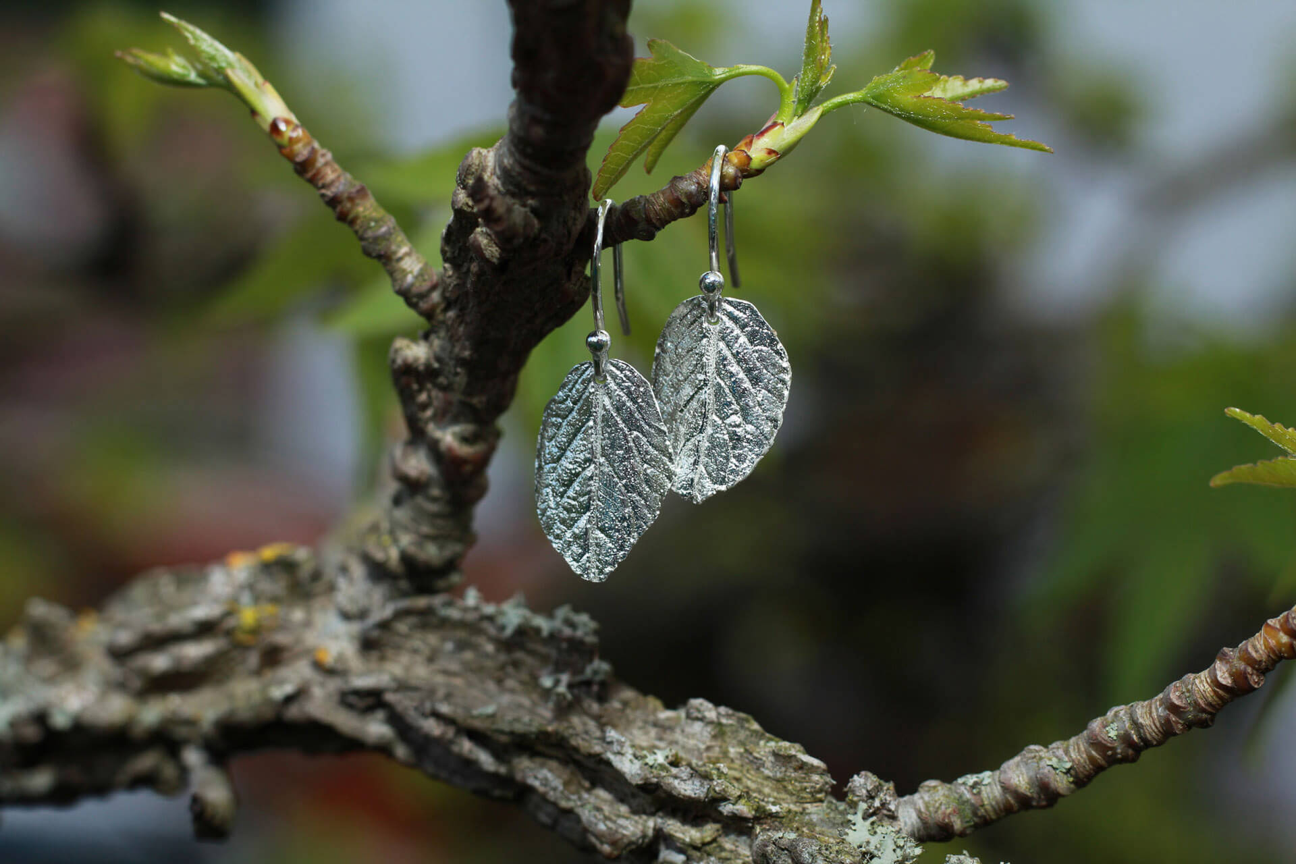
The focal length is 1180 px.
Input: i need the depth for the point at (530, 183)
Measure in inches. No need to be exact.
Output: About 4 inches.
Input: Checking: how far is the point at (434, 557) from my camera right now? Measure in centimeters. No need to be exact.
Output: The point at (434, 557) sits about 15 centimeters away.
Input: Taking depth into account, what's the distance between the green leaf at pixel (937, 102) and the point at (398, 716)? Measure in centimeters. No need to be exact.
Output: About 9 centimeters apart.
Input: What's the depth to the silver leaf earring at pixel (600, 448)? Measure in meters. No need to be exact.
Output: It's about 0.11 meters away.
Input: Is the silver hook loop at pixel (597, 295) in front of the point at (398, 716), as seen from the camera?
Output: yes
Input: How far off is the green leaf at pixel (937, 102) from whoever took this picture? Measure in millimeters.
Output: Roughly 103 millimeters.
